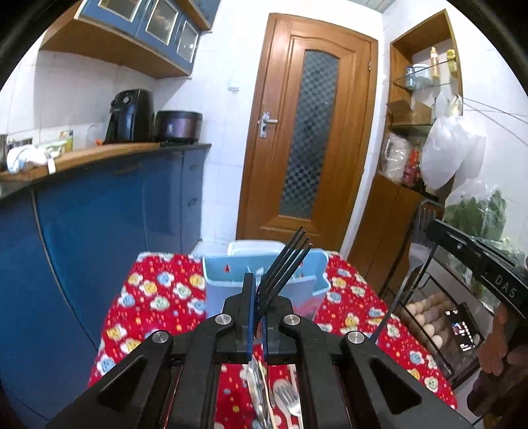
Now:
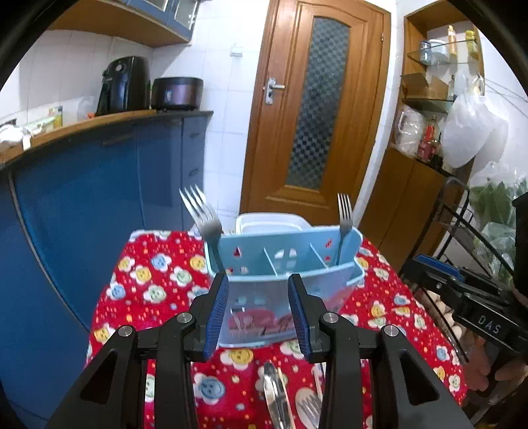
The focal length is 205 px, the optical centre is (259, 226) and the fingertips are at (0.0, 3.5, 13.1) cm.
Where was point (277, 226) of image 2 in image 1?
[263, 250]
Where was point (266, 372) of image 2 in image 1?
[249, 364]
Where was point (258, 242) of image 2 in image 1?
[244, 261]
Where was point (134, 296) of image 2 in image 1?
[142, 304]
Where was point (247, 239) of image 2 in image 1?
[236, 258]
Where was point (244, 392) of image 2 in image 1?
[230, 379]
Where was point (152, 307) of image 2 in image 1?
[157, 313]
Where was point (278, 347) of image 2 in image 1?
[259, 346]
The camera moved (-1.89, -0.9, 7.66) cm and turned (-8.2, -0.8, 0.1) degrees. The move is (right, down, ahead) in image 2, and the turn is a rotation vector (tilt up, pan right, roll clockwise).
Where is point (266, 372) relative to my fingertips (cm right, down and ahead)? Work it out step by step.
In image 1: (249, 364)
Lens distortion: large, but it mostly cancels out here
With the camera's turn undone = (249, 364) rotated by (8.2, 0.8, -0.1) degrees = (253, 325)
Shift in y = 325 − 372 = -47 px
Pixels from centre = 325 − 226 = 99 px
Depth = (focal length × move down − pixels from centre × move ahead) / shift = (205 × (-0.9) − 99 × 7.66) / (-47) = (-184.5 − 758.34) / (-47) = -942.84 / (-47) = 20.1 cm
Right of the camera ≈ 0.8 cm
Down from the camera ≈ 17.8 cm
From the fingertips = (right, down, depth) − fingertips = (0.8, 17.8, 20.1) − (0.0, 3.5, 13.1) = (0.8, 14.3, 7.0) cm
Would closing now pinch that exact spot? no
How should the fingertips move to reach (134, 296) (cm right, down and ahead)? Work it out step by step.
In image 1: (142, 304)
Lens distortion: too large to triangulate
Depth by eye ≈ 26.5 cm
Right of the camera ≈ -19.8 cm
Down from the camera ≈ 11.1 cm
From the fingertips = (right, down, depth) − fingertips = (-19.8, 11.1, 26.5) − (0.0, 3.5, 13.1) = (-19.8, 7.6, 13.4) cm
Would closing now pinch that exact spot? no
